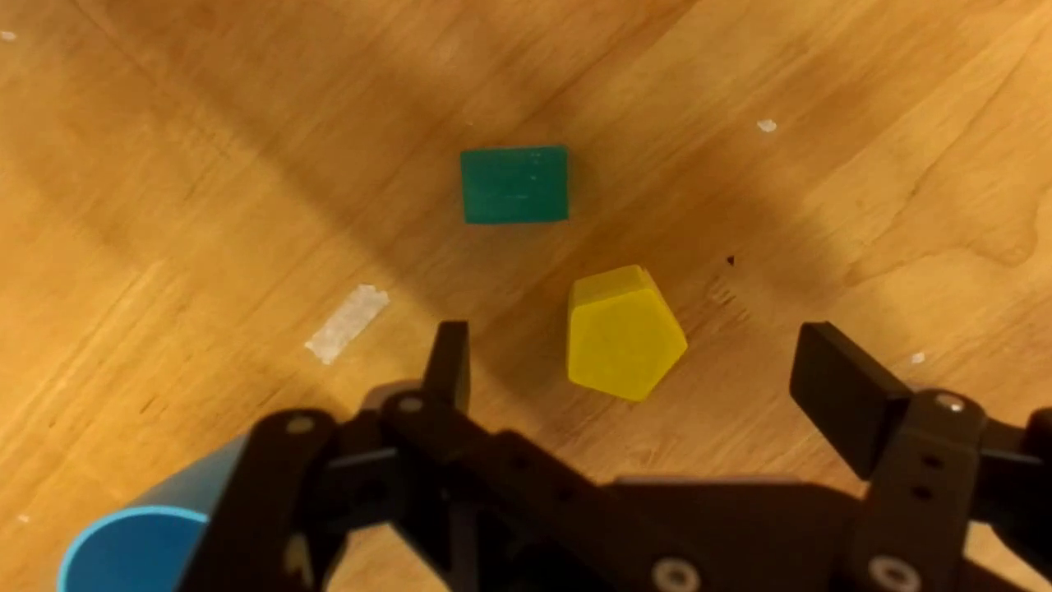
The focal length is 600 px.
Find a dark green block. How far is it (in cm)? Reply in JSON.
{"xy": [515, 186], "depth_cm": 19.2}
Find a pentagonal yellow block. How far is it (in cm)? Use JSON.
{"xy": [626, 342], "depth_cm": 19.4}
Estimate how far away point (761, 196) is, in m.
0.221
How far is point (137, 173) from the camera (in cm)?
23.8
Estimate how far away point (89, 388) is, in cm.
26.4
